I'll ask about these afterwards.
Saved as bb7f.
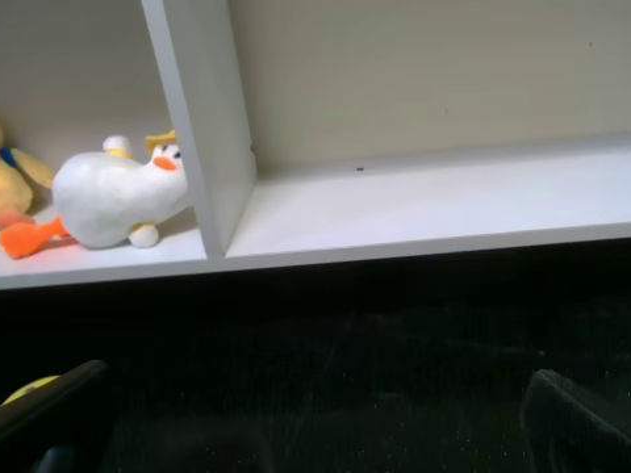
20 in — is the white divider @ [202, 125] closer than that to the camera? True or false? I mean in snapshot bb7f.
true
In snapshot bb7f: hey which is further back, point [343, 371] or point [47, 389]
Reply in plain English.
Point [343, 371] is farther.
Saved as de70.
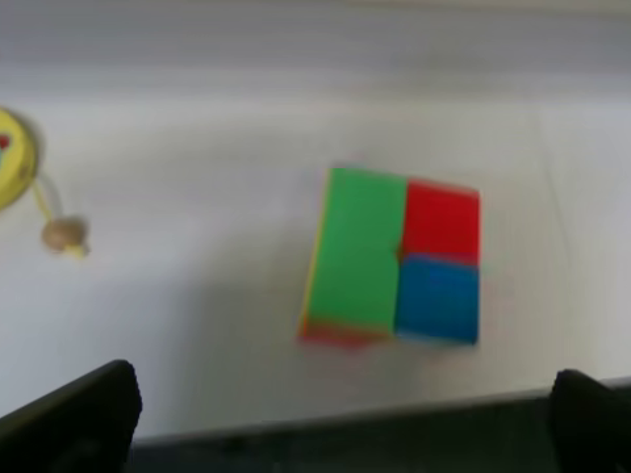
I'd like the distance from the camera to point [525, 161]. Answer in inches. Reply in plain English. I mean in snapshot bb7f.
The depth is 16.2 in.
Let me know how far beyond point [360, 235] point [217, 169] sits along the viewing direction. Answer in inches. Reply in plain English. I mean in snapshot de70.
by 2.3 in
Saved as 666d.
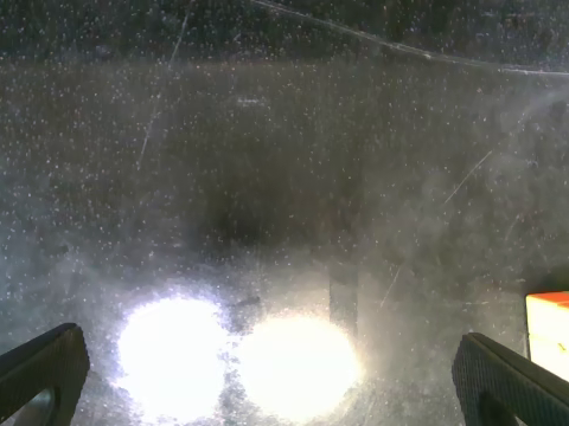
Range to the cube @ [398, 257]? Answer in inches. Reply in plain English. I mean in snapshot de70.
Maybe 4.9 in.
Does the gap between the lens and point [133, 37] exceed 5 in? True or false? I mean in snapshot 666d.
true
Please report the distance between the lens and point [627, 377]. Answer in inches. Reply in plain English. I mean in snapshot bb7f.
11.2 in.
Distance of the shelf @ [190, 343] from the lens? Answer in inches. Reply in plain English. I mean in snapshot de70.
About 6.2 in from the camera.
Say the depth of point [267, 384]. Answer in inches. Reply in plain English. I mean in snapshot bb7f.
Around 12.6 in.
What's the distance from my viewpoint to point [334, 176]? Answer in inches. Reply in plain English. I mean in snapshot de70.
I'd say 5.2 in.
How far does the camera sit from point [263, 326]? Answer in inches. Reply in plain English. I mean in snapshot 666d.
Looks like 9.3 in.
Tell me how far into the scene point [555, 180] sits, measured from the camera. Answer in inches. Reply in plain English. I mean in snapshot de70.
Depth: 7.7 in.
